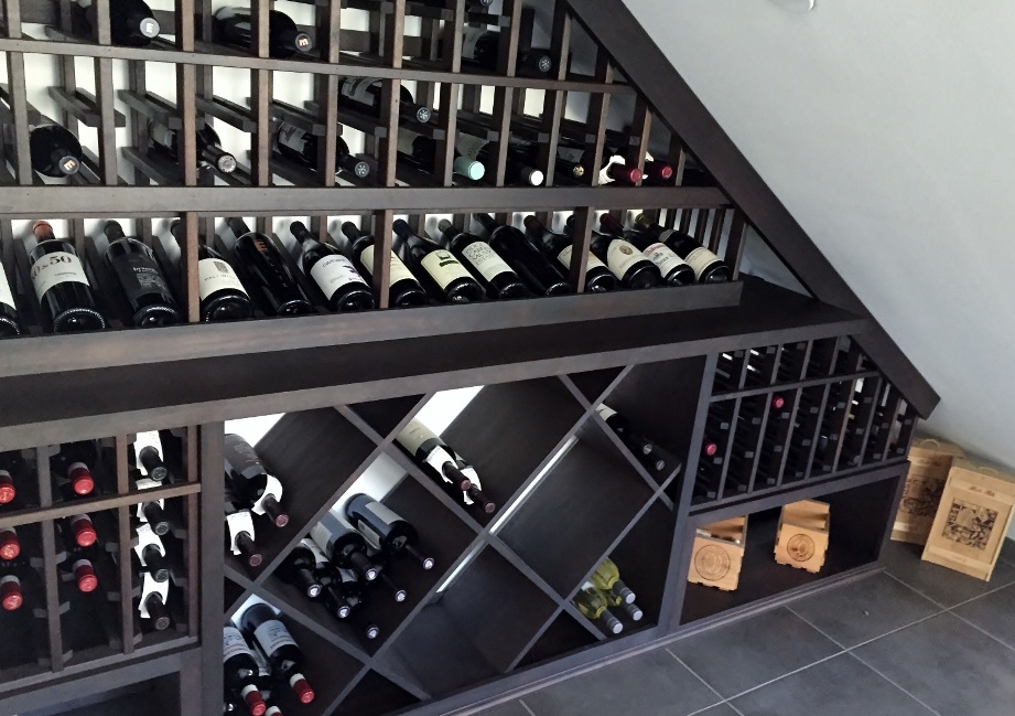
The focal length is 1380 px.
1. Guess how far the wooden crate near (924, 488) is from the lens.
4.39 meters.
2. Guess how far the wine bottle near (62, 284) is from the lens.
2.82 meters.
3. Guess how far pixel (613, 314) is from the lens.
3.45 meters.
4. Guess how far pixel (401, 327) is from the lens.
3.15 meters.
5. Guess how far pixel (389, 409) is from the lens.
3.17 meters.
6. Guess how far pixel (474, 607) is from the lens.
3.69 meters.
